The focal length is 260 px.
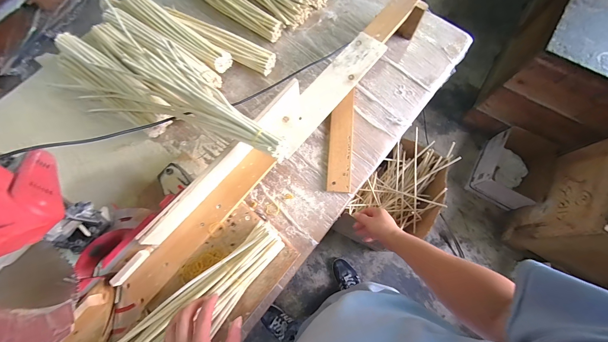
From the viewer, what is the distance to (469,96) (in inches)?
59.71

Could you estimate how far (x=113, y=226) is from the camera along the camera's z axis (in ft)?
1.808

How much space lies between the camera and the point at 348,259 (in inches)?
52.12

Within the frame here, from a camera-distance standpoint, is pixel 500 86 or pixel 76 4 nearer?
pixel 500 86

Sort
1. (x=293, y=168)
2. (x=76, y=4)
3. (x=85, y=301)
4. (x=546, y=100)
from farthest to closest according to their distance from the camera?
(x=76, y=4), (x=546, y=100), (x=293, y=168), (x=85, y=301)

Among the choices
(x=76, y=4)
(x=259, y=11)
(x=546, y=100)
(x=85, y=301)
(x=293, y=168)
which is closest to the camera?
(x=85, y=301)

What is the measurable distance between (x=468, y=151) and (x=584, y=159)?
48.3 centimetres

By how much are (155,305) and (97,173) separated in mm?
434

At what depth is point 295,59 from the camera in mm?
773

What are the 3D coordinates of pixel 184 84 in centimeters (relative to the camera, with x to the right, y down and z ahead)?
(-24.8, -17.9, 53.5)

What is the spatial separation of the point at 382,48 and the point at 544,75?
88.8cm

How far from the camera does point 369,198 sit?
3.664ft

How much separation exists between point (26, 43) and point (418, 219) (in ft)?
8.081

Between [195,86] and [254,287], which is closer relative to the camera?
[254,287]

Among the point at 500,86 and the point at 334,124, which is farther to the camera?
the point at 500,86

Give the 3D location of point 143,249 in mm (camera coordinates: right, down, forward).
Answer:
(-306, 150, 493)

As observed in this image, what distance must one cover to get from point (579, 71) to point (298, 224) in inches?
46.24

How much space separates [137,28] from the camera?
27.30 inches

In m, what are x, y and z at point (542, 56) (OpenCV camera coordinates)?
(0.889, -0.427, 0.965)

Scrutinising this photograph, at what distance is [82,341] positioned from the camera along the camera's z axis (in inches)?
18.30

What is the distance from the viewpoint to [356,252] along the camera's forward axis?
4.366ft

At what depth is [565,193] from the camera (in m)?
1.109

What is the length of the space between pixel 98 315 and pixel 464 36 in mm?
1120
